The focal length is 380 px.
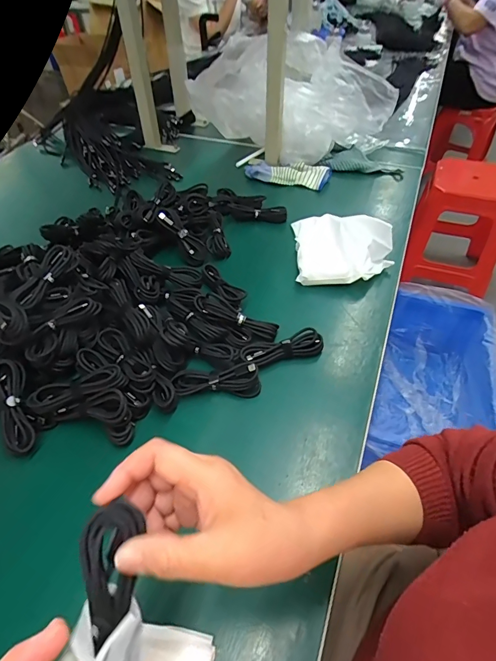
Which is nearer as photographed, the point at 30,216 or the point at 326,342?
the point at 326,342

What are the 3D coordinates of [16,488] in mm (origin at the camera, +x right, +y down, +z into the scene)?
(-259, 176, 427)

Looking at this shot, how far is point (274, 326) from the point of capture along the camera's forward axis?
1.750ft

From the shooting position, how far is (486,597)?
0.656 ft

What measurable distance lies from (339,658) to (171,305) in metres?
0.454

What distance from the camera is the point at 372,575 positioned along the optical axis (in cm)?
41.6

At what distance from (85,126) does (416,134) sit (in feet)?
2.808

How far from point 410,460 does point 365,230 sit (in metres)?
0.408

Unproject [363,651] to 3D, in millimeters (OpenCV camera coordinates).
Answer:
(106, 294, 350)

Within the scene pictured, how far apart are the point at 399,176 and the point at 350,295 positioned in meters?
0.434

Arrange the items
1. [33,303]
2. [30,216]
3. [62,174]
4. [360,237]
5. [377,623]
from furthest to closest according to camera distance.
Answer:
[62,174], [30,216], [360,237], [33,303], [377,623]

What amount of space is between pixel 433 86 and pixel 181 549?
1397 millimetres

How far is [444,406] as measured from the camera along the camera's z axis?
1.329 metres

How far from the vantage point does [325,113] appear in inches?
31.33

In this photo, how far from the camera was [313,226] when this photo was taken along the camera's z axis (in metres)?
0.682

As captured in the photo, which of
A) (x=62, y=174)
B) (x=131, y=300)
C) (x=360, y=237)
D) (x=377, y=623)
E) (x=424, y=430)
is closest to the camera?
(x=377, y=623)

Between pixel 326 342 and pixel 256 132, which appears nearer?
pixel 326 342

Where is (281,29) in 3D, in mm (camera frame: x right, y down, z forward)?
(61, -547, 693)

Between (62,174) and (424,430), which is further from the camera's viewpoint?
(424,430)

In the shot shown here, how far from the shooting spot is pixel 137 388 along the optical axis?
465 mm

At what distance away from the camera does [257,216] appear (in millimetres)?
748

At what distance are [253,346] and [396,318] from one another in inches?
42.47

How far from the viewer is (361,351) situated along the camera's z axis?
53.0 centimetres
